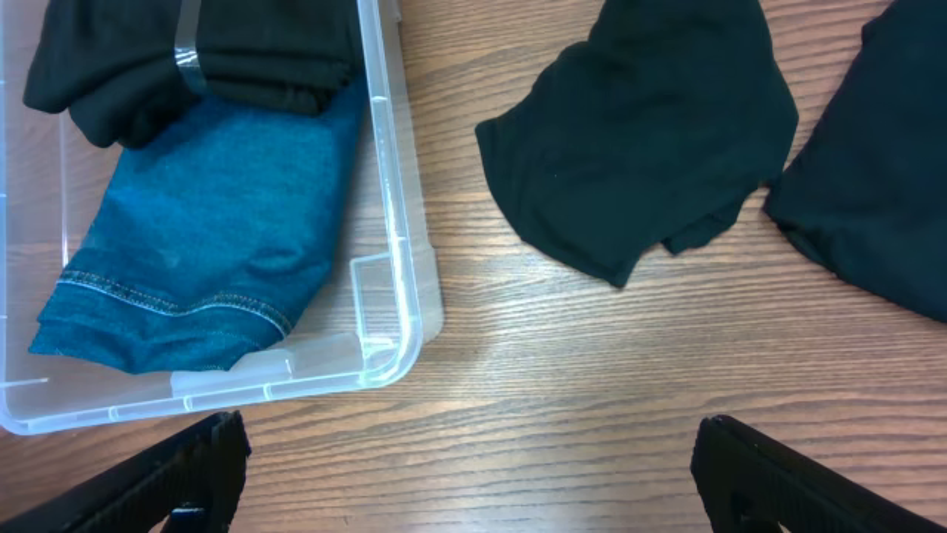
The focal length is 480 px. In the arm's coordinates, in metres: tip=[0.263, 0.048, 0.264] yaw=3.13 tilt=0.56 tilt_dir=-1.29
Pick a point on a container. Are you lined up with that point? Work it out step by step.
Container: at (373, 317)
Going straight down, the gripper lands at: (534, 349)
Gap right in the image: about -0.128 m
Gap up in the image: about 0.024 m
Image right, in the arm's axes = (cos(yaw), sin(yaw)) = (cos(3.13), sin(3.13)) = (-1.000, 0.012)
Image up, in the arm's axes = (-sin(yaw), cos(yaw)) = (-0.012, -1.000)
Move = gap right * image right + gap up * image up = -0.128 * (-1.000, 0.012) + 0.024 * (-0.012, -1.000) = (0.128, -0.026) m
New position = tip + move = (0.263, 0.048) + (0.128, -0.026) = (0.391, 0.022) m
Distance to move = sqrt(0.128^2 + (-0.026)^2) = 0.131 m
Lined up (within 0.02 m)? 0.131 >= 0.02, so no
